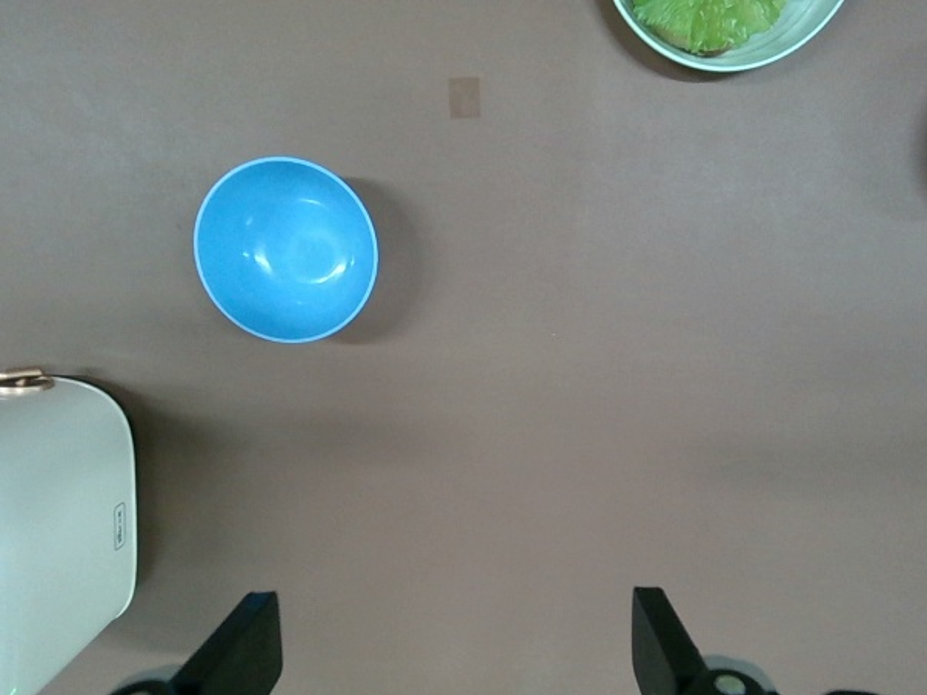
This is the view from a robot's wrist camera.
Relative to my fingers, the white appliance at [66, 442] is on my left.
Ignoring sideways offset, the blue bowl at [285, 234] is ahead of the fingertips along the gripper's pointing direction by 32.7 centimetres.
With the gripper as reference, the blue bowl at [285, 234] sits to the left.
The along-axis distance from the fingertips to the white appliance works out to 27.5 centimetres.
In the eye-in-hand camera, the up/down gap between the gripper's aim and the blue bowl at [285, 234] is 14.8 centimetres up.
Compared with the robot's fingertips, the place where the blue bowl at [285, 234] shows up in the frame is higher.
